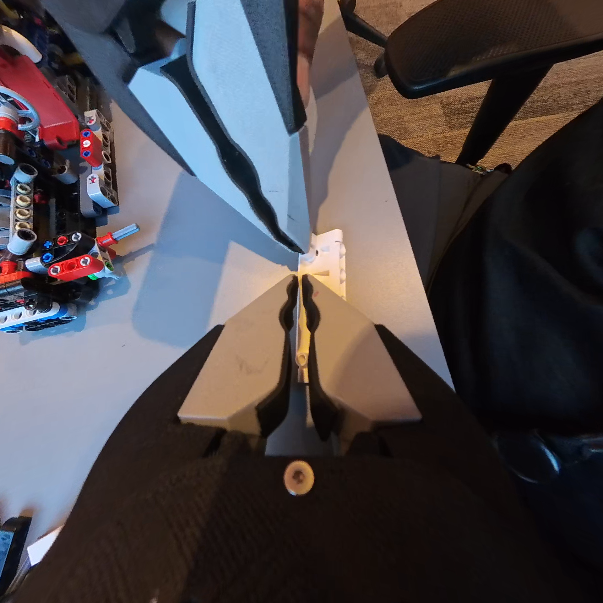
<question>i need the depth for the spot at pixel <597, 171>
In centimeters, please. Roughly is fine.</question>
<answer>13 centimeters</answer>
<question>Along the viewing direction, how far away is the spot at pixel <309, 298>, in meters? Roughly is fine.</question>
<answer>0.11 meters</answer>
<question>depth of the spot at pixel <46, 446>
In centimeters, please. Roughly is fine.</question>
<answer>14 centimeters</answer>
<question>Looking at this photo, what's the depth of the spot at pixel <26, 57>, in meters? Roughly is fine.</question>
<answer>0.14 meters</answer>
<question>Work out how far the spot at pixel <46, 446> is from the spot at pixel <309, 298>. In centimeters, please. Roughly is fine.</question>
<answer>17 centimeters</answer>
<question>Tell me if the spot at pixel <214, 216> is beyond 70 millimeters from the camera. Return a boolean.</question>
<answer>true</answer>
